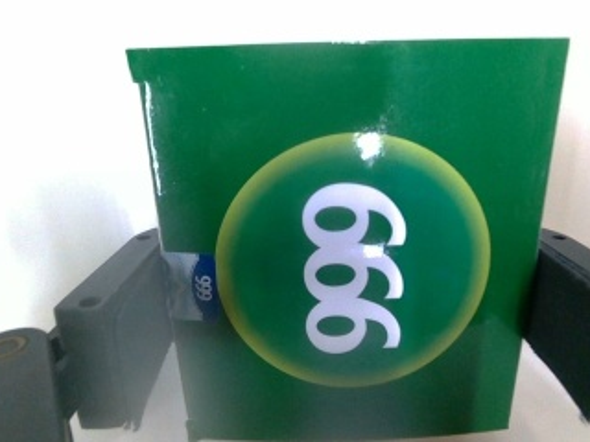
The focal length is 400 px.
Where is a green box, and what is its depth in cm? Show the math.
Pixel: (349, 155)
Endpoints: (162, 245), (536, 236)
Apparent size = sqrt((536 - 162)^2 + (245 - 236)^2) = 374 px
Actual size: about 7.2 cm
Depth = focal length * actual size / apparent size = 400 * 7.2 / 374 = 7.7 cm
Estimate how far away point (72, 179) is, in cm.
16.5
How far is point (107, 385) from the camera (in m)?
0.067
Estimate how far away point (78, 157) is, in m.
0.162
